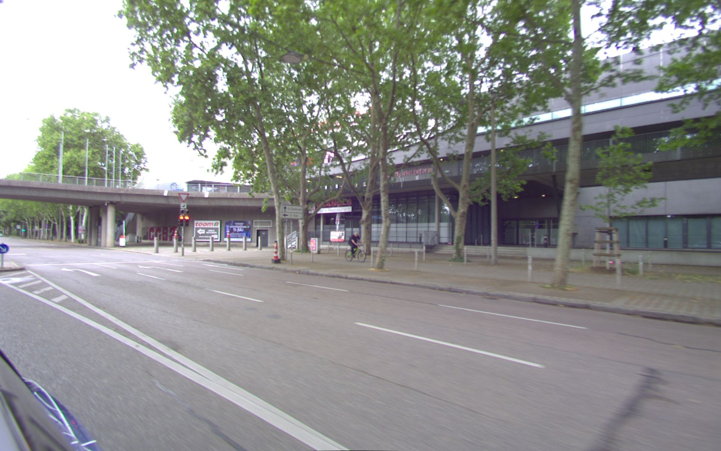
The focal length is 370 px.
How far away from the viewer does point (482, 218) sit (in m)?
38.0

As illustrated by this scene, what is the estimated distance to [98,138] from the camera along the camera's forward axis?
6032 cm

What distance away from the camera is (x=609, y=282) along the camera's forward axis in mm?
13704

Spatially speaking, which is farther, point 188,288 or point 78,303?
point 188,288

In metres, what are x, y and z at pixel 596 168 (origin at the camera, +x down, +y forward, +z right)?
(-3.16, 22.14, 14.30)

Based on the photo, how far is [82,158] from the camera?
54237 mm

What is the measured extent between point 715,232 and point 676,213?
101 inches

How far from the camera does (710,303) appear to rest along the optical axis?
32.1ft

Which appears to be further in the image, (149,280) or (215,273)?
(215,273)

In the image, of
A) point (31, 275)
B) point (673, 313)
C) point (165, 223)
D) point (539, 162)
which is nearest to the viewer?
point (673, 313)

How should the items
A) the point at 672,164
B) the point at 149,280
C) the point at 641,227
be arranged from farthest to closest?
1. the point at 641,227
2. the point at 672,164
3. the point at 149,280

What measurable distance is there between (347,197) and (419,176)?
464 inches

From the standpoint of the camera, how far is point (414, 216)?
36511 millimetres

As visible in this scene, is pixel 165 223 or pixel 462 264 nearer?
pixel 462 264

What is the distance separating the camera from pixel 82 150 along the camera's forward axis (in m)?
56.9

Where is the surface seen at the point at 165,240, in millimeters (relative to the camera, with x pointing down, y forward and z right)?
(2352, 55136, -27820)

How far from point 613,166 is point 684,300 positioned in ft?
26.6

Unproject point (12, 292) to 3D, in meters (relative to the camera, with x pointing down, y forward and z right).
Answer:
(1.82, 10.32, -9.42)

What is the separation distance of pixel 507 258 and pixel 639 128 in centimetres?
1466

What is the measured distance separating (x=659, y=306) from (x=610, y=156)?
998cm

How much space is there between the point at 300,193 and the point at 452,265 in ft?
55.0

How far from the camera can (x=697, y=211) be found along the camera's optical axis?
28016 mm

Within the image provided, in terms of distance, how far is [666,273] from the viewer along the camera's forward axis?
16.8m
